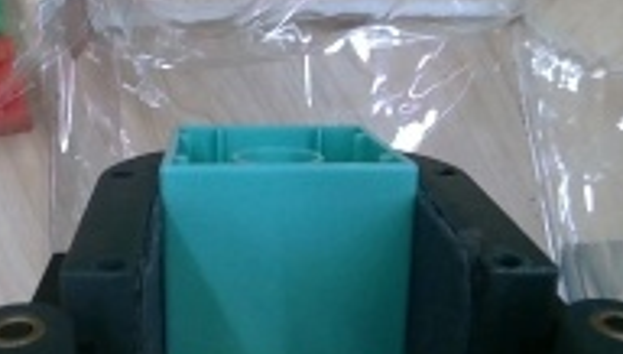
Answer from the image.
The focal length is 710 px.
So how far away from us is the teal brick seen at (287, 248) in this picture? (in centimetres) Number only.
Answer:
9.0
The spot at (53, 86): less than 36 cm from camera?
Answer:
yep
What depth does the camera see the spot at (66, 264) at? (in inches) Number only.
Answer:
2.8
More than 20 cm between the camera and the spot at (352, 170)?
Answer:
nope
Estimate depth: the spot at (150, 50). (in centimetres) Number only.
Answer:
27.7
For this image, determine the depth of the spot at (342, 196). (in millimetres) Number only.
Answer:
90
